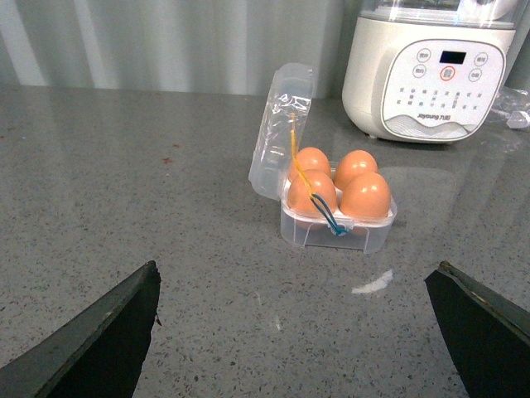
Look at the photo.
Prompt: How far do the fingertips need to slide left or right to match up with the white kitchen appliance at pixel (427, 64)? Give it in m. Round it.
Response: About 0.20 metres right, I think.

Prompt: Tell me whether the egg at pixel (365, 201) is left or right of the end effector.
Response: Right, judging by the image.

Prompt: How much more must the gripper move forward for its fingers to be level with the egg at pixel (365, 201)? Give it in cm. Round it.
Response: 15 centimetres along the approach axis.

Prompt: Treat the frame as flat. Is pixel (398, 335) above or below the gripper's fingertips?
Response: Pixel (398, 335) appears below the gripper's fingertips in the frame.

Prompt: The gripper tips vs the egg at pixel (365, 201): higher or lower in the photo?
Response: The gripper tips are lower in the photo.

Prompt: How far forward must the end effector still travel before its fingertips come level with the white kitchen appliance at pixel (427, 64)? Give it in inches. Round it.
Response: Around 15 inches forward.

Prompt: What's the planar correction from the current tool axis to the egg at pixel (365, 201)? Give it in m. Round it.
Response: Shift 0.07 metres right and 0.06 metres down.

